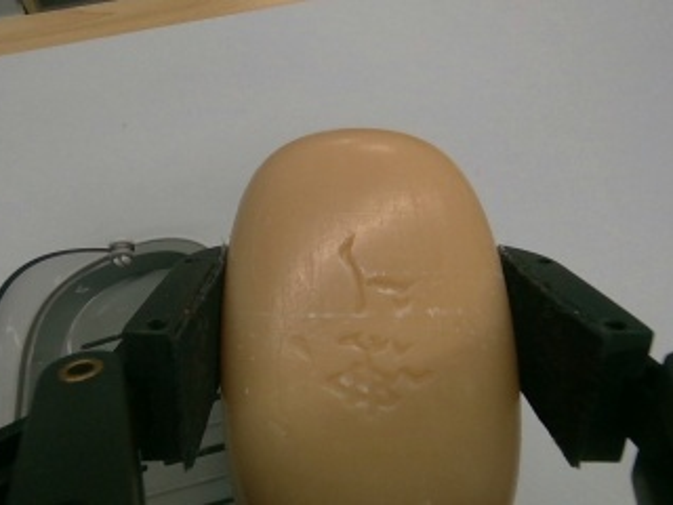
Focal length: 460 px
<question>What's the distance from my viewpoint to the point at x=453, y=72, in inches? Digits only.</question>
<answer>12.8</answer>
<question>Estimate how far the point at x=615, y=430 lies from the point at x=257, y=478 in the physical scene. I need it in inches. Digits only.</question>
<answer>2.2</answer>
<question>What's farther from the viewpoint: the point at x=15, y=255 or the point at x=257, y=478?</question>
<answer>point at x=15, y=255</answer>
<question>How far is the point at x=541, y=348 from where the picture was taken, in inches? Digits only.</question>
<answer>3.2</answer>
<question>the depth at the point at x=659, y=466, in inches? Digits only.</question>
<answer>2.6</answer>
